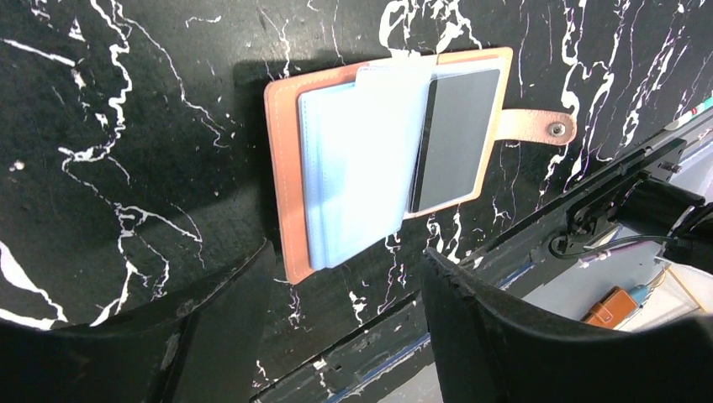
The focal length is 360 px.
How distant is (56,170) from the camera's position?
0.439ft

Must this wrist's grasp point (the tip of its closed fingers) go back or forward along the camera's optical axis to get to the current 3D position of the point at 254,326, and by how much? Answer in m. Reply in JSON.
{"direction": "back", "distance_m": 0.029}

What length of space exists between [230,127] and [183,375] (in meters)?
0.11

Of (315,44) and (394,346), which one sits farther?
(394,346)

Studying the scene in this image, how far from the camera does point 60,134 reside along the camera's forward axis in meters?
0.13

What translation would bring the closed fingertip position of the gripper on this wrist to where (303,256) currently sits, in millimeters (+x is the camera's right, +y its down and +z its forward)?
(-21, 9, 40)

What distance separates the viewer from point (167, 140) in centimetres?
14.8

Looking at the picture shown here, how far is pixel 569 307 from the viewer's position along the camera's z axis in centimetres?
54.7

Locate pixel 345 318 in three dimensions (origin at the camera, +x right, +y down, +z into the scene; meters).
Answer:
(-0.003, 0.085, 0.272)

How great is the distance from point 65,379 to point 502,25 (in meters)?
0.24

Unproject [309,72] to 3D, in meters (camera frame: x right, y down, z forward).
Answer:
(-0.018, -0.060, 0.164)

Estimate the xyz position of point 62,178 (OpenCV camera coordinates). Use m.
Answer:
(-0.109, -0.010, 0.136)

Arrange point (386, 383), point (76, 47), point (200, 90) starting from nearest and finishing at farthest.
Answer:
point (76, 47)
point (200, 90)
point (386, 383)

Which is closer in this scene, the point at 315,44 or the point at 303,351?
the point at 315,44

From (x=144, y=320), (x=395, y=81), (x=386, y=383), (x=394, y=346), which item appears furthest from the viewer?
(x=386, y=383)

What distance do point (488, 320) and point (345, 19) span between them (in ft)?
0.46

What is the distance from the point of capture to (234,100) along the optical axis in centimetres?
15.4

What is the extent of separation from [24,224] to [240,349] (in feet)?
0.34

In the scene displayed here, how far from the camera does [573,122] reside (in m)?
0.23

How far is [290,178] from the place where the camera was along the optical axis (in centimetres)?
16.3

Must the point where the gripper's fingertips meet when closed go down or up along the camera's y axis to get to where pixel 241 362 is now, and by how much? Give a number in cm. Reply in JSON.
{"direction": "down", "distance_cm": 3.0}

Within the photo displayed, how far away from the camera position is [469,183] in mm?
249

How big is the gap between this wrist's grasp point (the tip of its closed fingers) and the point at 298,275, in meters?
0.05

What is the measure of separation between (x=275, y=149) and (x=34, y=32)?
0.276ft

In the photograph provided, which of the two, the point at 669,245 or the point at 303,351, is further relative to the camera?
the point at 669,245

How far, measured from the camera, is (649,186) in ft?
1.28

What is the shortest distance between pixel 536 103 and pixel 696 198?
25.4 centimetres
